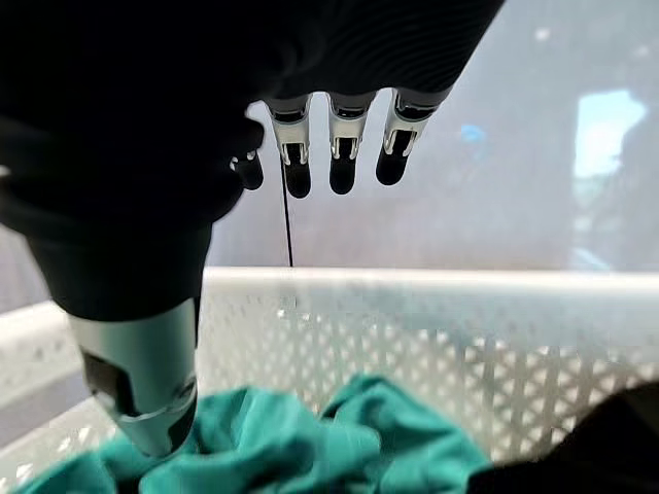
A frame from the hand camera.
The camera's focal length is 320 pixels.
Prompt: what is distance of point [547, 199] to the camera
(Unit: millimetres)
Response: Roughly 351 millimetres.

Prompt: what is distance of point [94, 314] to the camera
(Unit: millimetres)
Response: Roughly 60 millimetres.

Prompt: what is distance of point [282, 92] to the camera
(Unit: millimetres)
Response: Roughly 77 millimetres.

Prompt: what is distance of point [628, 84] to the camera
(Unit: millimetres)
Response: Roughly 308 millimetres.

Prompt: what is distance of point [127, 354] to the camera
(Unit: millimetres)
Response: Roughly 67 millimetres.

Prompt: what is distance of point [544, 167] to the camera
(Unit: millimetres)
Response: Roughly 346 millimetres.

